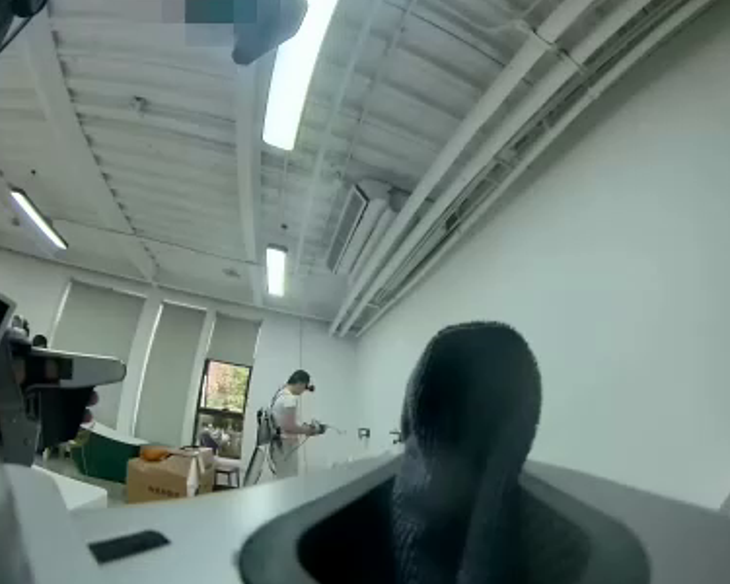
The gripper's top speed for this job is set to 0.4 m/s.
which one is more distant the spot at column 575, row 133 or the spot near column 454, row 505 the spot at column 575, row 133
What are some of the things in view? A person, a box, ceiling lights, pipes, windows and a stool
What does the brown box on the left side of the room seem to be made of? It seems to be made of cardboard.
Estimate depth: the spot at column 546, row 232. (in metres) ~1.23m
How far back from the lens is the spot at column 238, row 267? (in metres) ~3.66m
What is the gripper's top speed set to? 0.4 m/s
How far back from the lens is the spot at column 405, row 152? (in metres) ~1.94m
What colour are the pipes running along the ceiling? White
